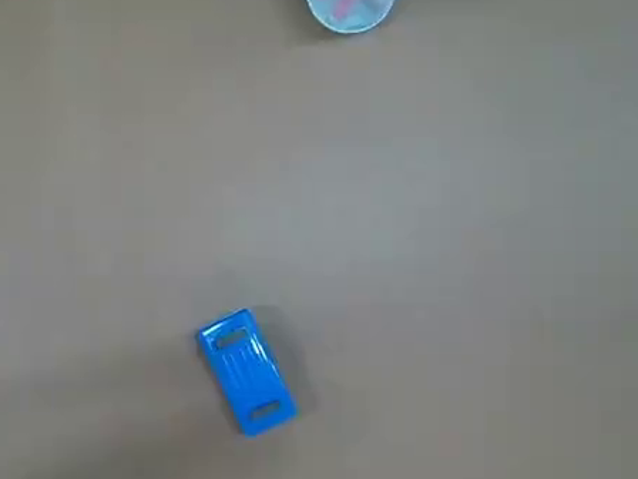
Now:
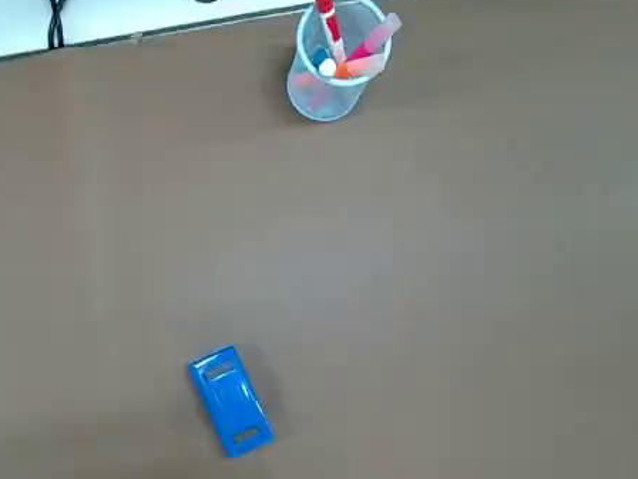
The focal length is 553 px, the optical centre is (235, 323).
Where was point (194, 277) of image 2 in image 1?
[200, 230]
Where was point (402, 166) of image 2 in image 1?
[447, 85]
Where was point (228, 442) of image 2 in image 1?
[243, 418]
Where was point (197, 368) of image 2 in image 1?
[206, 336]
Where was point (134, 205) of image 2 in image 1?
[127, 148]
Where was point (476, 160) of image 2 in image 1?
[540, 73]
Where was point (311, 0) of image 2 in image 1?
out of view
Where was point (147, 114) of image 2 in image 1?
[138, 36]
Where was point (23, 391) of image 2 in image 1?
[14, 365]
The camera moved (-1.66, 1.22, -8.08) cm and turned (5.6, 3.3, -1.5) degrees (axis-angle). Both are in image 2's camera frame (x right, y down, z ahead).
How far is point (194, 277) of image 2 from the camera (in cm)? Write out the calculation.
Same point in image 1: (200, 230)
Lens distortion: small
Corrected for the turn = (200, 230) rotated by (-5.6, -3.3, 1.5) degrees = (170, 283)
Parallax in x = 170 - 194 = -24 px
Pixels from centre = 170 - 235 = -65 px
Depth = (focal length · move right - pixels from centre · move ahead) / parallax = (553 · (-1.66) - (-65) · (-8.08)) / (-24) = (-917.98 - 525.2) / (-24) = -1443.18 / (-24) = 60.1 cm
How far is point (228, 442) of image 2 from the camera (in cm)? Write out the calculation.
Same point in image 1: (243, 418)
Lens distortion: small
Corrected for the turn = (243, 418) rotated by (-5.6, -3.3, 1.5) degrees = (208, 475)
Parallax in y = 475 - 442 = 33 px
Pixels from centre = 475 - 323 = 152 px
Depth = (focal length · move down - pixels from centre · move ahead) / parallax = (553 · 1.22 - 152 · (-8.08)) / 33 = (674.66 - (-1228.16)) / 33 = 1902.82 / 33 = 57.7 cm
